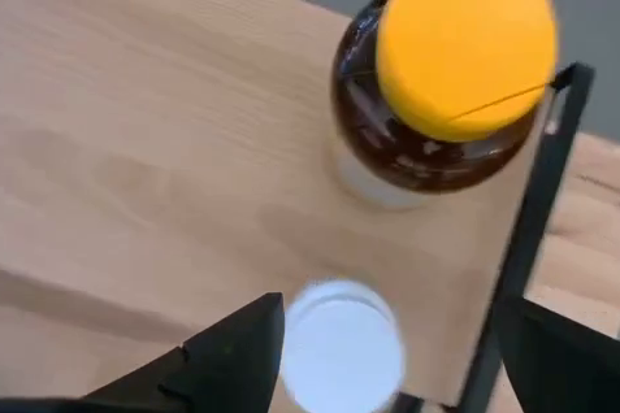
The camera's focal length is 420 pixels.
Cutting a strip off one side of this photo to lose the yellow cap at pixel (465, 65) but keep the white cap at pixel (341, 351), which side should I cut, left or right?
right
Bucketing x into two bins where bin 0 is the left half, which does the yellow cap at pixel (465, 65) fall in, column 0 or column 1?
column 1
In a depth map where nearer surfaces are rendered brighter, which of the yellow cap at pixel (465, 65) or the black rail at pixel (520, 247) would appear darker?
the black rail
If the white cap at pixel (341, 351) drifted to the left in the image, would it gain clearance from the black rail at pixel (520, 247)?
yes
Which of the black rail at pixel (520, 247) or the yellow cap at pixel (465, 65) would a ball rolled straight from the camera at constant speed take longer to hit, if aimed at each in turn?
the black rail
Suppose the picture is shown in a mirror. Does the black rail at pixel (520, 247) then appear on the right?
no
